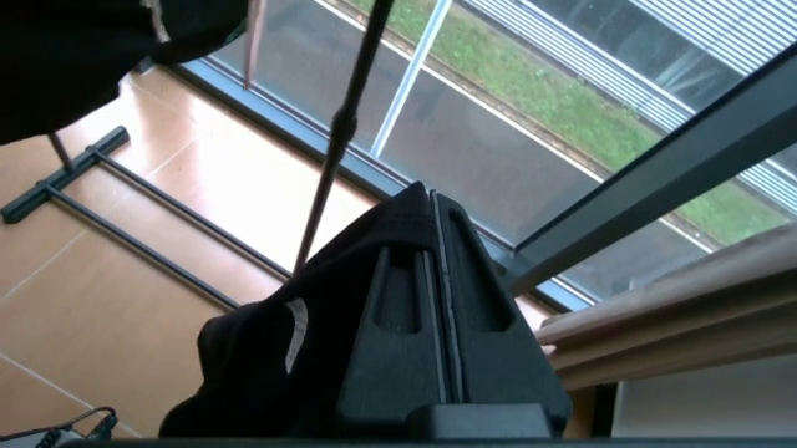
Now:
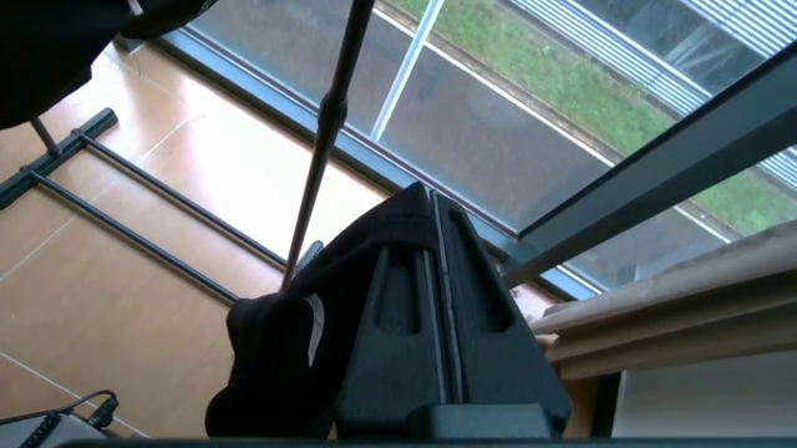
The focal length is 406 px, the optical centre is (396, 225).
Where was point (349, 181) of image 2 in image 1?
[349, 196]
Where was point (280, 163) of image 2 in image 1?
[285, 180]
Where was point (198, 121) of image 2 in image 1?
[206, 139]
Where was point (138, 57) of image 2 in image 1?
[150, 79]
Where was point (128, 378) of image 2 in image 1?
[135, 387]
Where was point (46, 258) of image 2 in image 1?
[58, 269]
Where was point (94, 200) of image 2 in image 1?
[105, 214]
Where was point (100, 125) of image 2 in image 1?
[113, 142]
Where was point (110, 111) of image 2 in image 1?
[122, 129]
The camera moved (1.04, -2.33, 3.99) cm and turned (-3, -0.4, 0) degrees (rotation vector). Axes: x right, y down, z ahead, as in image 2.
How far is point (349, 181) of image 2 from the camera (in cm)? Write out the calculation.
Same point in image 1: (349, 196)
Lens distortion: small
Corrected for the turn = (349, 196) rotated by (3, 0.4, 0) degrees = (352, 175)
Disparity in y = 175 - 181 = -6 px, too small to triangulate
Depth by eye ≈ 128.7 cm
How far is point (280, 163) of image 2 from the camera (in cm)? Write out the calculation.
Same point in image 1: (285, 180)
Lens distortion: small
Corrected for the turn = (285, 180) rotated by (3, 0.4, 0) degrees = (287, 158)
Disparity in x = 287 - 280 = 7 px, too small to triangulate
Depth by eye ≈ 123.5 cm
